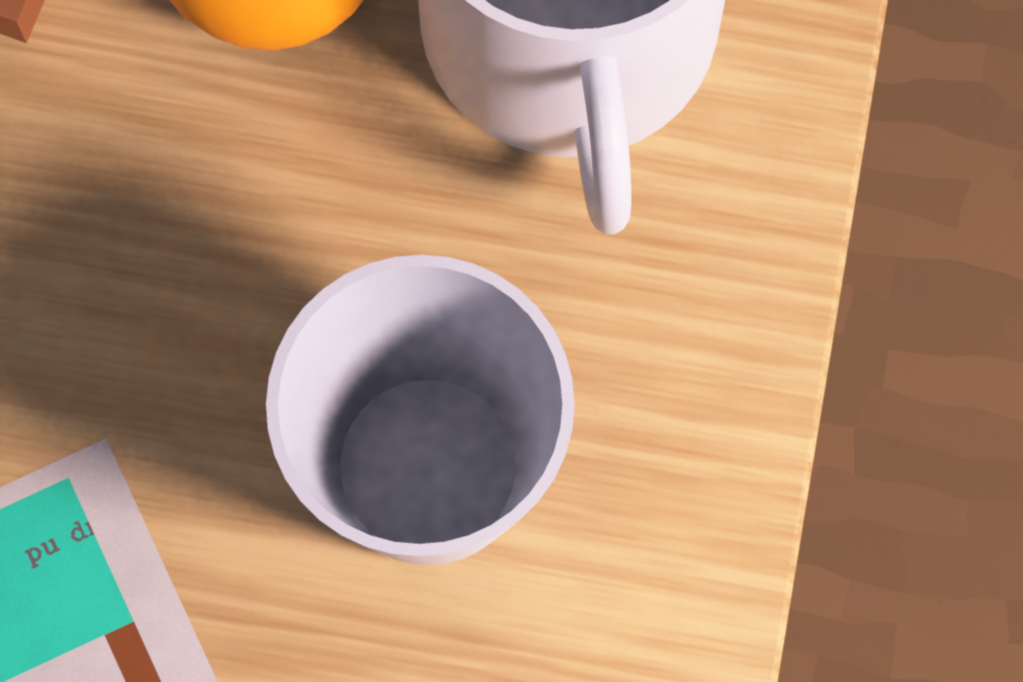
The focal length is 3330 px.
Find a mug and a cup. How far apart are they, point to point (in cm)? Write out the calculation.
Mug: pixel (571, 74), depth ≈ 87.1 cm
Cup: pixel (420, 407), depth ≈ 92.5 cm
Gap across the image ≈ 9.7 cm
Depth gap = 92.5 - 87.1 = 5.4 cm
Total distance = √(gap across the image² + depth gap²) = √(9.7² + 5.4²) = 11.1 cm
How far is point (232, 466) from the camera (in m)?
0.925
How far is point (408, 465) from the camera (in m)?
0.921
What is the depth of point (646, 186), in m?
0.944
